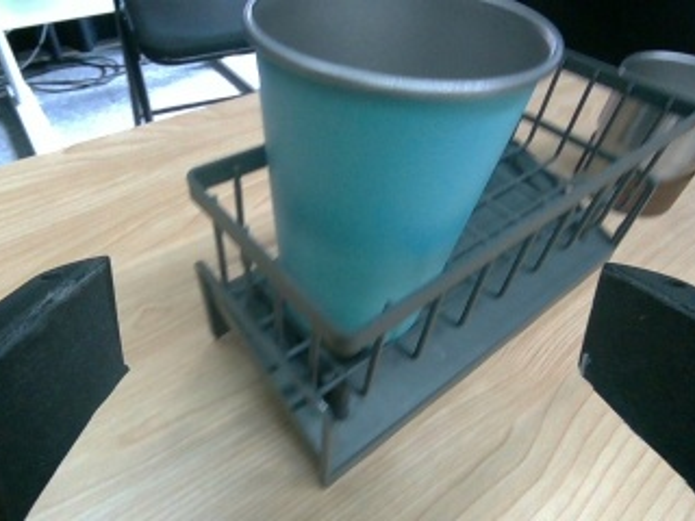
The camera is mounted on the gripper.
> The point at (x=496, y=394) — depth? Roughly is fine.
24 centimetres.
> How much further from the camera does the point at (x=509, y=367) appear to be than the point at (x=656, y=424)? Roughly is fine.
17 centimetres.
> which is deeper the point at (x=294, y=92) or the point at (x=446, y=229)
The point at (x=446, y=229).
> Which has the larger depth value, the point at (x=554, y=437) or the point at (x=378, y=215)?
The point at (x=554, y=437).
